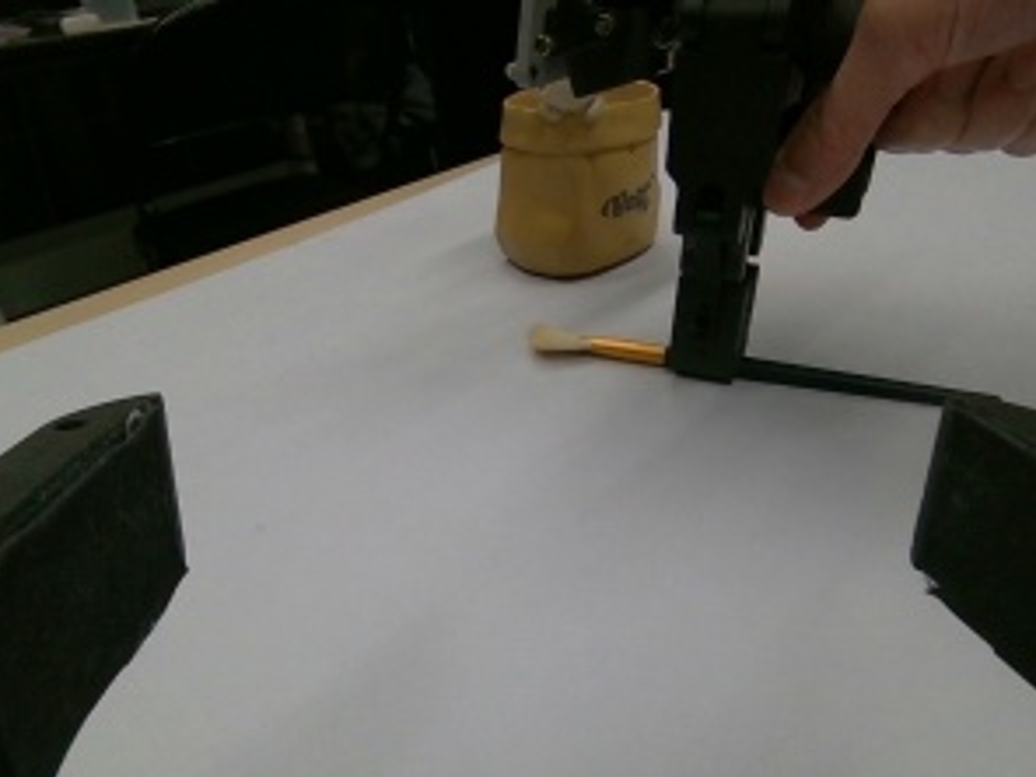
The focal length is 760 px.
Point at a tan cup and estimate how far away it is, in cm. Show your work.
Position in the image: (579, 159)
Opposite edges: (575, 275), (580, 114)
Span in pixels = √((580 − 575)² + (275 − 114)²) = 161 px
Actual span ≈ 7.3 cm
Distance = focal length × actual span ÷ span in pixels = 760 × 7.3 ÷ 161 = 34.5 cm
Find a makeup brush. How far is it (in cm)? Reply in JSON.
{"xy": [551, 341], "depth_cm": 31.1}
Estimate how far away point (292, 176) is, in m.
1.445
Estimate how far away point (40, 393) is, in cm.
32.9
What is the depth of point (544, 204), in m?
0.359
